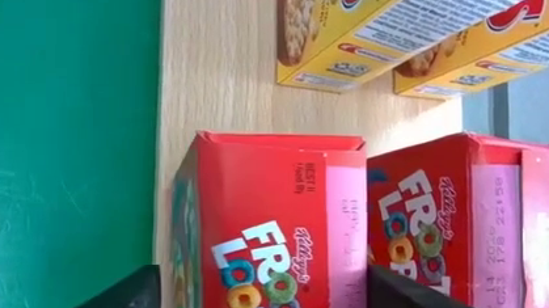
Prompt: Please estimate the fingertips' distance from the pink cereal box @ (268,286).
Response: Around 21 millimeters

